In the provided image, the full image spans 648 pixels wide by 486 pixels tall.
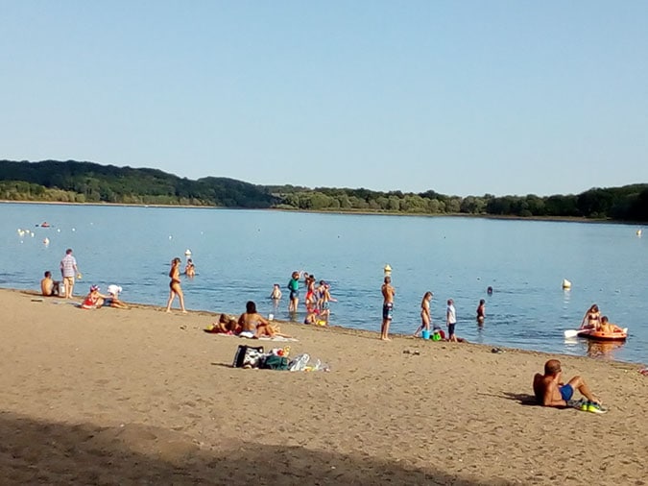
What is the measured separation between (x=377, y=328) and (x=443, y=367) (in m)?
9.73

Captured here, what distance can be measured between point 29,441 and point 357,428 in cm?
373

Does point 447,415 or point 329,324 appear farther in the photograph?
point 329,324

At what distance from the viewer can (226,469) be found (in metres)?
7.57

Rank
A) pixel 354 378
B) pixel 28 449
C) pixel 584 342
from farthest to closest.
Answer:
1. pixel 584 342
2. pixel 354 378
3. pixel 28 449

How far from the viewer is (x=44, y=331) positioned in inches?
672

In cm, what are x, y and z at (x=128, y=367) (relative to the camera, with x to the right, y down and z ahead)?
(-319, 203, 1324)

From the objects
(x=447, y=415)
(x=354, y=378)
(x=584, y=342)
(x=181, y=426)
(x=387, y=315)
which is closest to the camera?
(x=181, y=426)

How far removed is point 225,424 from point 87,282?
3046 centimetres

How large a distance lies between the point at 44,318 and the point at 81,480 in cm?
1342

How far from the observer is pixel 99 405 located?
10023 millimetres

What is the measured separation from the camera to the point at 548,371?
39.9ft

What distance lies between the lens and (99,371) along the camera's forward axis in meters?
12.7

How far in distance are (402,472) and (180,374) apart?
229 inches

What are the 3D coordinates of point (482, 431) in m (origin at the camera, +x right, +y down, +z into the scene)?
(1.95, 2.32, 10.02)

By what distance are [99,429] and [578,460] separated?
5196 millimetres

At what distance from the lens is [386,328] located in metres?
20.1

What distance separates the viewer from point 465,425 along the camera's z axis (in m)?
10.3

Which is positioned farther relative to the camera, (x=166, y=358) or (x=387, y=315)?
(x=387, y=315)

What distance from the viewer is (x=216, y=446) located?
8383mm

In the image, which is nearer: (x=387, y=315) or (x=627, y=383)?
(x=627, y=383)

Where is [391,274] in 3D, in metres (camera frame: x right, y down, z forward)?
(4.20, 1.95, 50.75)

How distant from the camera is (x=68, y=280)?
2562 cm
